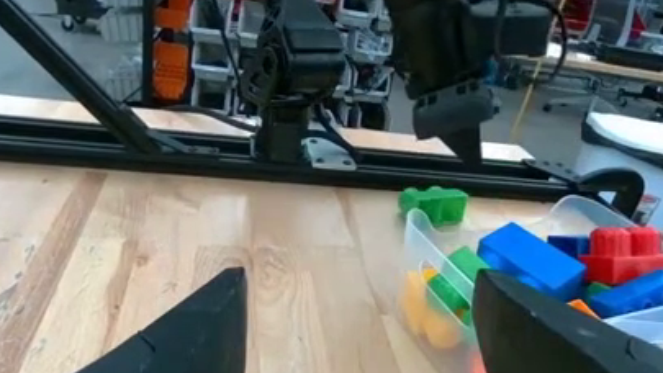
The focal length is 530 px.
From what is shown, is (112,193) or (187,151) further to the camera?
(187,151)

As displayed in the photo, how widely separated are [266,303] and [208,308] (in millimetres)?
312

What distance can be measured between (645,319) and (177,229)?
1.144ft

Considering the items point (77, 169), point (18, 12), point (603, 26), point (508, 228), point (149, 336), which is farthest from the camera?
point (603, 26)

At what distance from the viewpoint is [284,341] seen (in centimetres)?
35.6

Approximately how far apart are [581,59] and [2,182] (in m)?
2.25

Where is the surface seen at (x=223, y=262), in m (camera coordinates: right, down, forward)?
(-0.087, 0.061, 0.423)

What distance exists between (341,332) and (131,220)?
0.21m

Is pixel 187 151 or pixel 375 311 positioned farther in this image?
pixel 187 151

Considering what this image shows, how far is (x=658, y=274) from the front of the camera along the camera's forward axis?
1.146 feet

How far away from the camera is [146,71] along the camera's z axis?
224.3cm

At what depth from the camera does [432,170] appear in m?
0.62

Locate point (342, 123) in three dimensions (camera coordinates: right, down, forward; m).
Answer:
(0.043, -0.247, 2.104)

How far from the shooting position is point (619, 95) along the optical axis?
463.2 centimetres

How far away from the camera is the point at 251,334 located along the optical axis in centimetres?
35.7

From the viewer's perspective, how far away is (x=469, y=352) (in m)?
0.34

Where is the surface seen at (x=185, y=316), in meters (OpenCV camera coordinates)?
(-0.022, 0.020, 0.080)

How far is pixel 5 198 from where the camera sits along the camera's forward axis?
17.71 inches

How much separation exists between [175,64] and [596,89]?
370.3cm

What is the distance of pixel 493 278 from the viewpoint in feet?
0.33

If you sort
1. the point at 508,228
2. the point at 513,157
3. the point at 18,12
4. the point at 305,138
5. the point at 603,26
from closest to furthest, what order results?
1. the point at 508,228
2. the point at 18,12
3. the point at 305,138
4. the point at 513,157
5. the point at 603,26

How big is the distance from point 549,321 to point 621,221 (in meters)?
0.44

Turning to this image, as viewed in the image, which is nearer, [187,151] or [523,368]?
[523,368]
